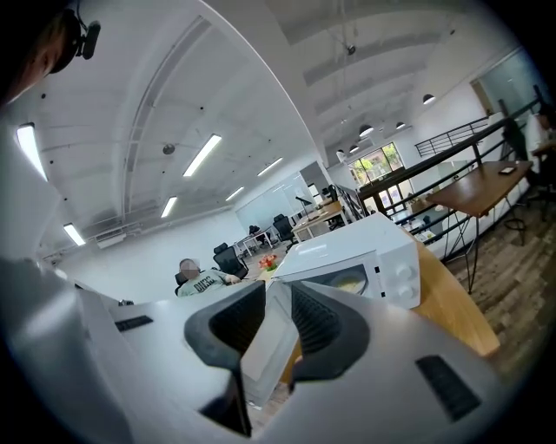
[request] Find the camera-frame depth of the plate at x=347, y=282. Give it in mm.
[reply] 481 mm.
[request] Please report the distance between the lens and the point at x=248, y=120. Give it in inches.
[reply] 106 in.
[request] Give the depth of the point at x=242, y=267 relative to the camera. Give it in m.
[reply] 2.69 m.
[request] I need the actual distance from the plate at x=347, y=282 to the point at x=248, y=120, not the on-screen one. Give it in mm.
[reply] 3636 mm.
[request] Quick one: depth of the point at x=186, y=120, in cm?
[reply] 186 cm.
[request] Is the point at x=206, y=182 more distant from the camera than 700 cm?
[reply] No.
